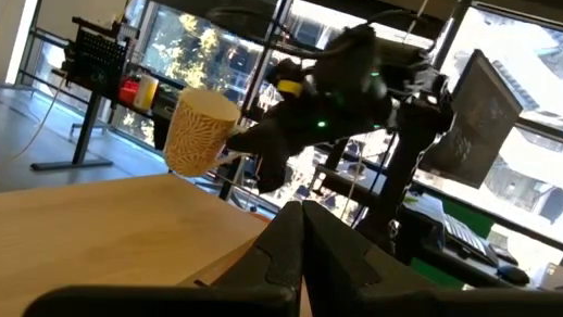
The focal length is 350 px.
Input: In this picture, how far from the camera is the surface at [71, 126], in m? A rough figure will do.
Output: Its depth is about 3.53 metres.
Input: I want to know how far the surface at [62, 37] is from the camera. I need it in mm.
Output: I'd say 3832 millimetres.
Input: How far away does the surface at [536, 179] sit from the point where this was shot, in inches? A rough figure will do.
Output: Estimated at 113 inches.
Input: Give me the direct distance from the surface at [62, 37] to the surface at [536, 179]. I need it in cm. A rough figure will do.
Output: I'd say 487 centimetres.
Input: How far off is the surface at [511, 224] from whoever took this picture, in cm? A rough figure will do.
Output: Roughly 292 centimetres from the viewpoint.
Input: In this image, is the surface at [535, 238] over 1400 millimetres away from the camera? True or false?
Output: True
